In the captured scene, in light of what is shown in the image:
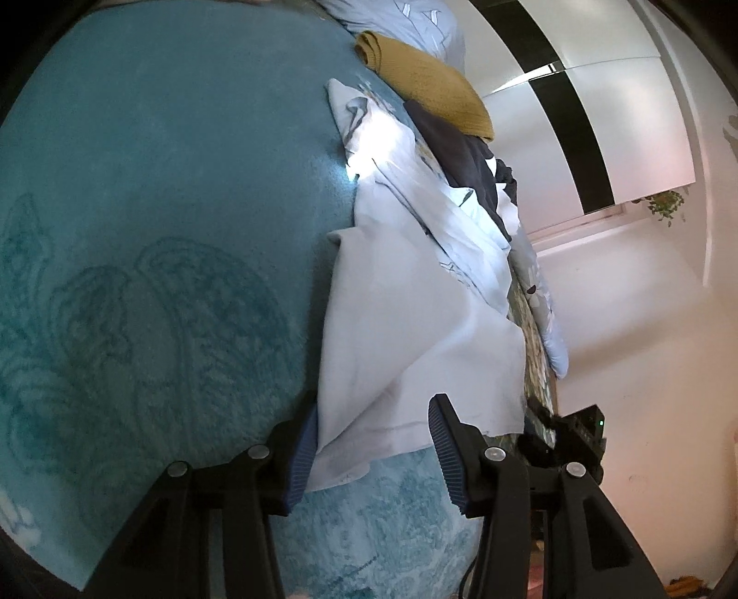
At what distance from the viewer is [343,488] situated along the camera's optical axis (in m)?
0.11

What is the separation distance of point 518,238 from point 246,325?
83.7 cm

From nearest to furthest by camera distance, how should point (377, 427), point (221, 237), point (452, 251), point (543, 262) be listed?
point (221, 237) → point (377, 427) → point (452, 251) → point (543, 262)

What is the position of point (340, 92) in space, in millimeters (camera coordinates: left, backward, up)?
(31, -207, 225)

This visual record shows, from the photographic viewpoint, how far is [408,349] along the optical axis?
0.17m

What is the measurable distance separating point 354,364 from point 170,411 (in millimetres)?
86

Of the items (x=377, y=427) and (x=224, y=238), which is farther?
(x=377, y=427)

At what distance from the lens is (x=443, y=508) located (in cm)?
16.9

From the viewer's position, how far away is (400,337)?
0.539 feet

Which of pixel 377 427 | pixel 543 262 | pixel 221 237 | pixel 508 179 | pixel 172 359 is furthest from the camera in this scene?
pixel 543 262

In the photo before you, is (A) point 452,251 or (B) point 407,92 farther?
(B) point 407,92

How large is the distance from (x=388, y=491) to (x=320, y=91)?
1.071 ft

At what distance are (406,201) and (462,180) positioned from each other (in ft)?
0.87

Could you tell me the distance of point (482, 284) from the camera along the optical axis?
357 mm

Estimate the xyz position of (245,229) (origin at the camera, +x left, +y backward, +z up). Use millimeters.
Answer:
(54, -108, 40)

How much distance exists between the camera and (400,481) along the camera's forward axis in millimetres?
143

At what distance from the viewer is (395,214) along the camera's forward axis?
0.728ft

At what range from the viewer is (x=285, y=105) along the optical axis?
0.15m

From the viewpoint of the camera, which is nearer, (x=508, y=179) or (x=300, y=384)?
(x=300, y=384)

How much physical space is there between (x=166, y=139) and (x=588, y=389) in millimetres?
2428

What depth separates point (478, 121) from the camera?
0.47m

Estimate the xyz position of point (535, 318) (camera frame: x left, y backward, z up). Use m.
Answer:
(-0.569, -0.871, 0.014)
